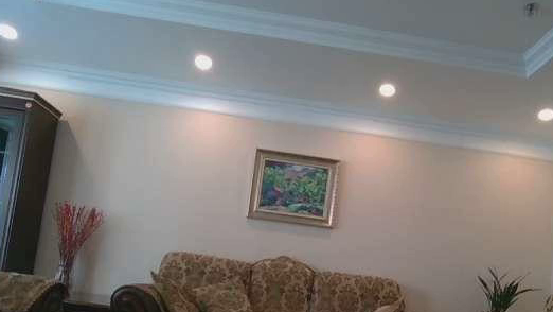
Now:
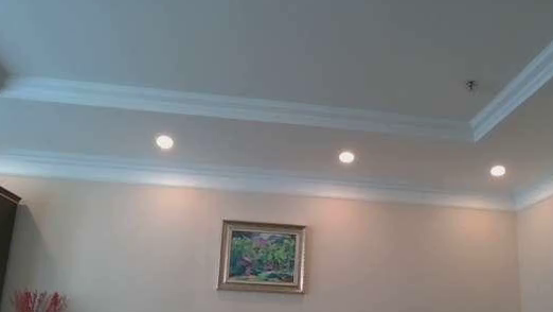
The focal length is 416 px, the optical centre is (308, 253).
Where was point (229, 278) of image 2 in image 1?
[259, 207]
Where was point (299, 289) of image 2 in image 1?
[328, 223]
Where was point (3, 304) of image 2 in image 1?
[45, 215]
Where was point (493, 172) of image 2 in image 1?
[540, 116]
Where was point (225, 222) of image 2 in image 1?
[258, 151]
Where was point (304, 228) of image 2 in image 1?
[337, 163]
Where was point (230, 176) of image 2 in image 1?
[266, 105]
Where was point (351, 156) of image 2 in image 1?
[392, 89]
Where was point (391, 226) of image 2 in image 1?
[426, 167]
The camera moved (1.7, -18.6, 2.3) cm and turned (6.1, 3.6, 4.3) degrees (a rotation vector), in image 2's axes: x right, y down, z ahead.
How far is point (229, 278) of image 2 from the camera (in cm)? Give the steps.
In image 1: (259, 207)
Lens distortion: small
Corrected for the turn = (259, 207) rotated by (-6.1, -3.6, -4.3) degrees = (231, 256)
Shift in y = 256 - 278 = -22 px
Pixels from centre = 256 - 253 = 3 px
Depth = (focal length · move down - pixels from centre · move ahead) / shift = (416 · (-18.6) - 3 · 2.3) / (-22) = (-7737.6 - 6.9) / (-22) = -7744.5 / (-22) = 352.0 cm
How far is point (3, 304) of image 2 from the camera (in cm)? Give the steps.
In image 1: (45, 215)
Lens distortion: small
Corrected for the turn = (45, 215) rotated by (-6.1, -3.6, -4.3) degrees = (7, 280)
Shift in y = 280 - 304 = -24 px
Pixels from centre = 280 - 253 = 27 px
Depth = (focal length · move down - pixels from centre · move ahead) / shift = (416 · (-18.6) - 27 · 2.3) / (-24) = (-7737.6 - 62.1) / (-24) = -7799.7 / (-24) = 325.0 cm
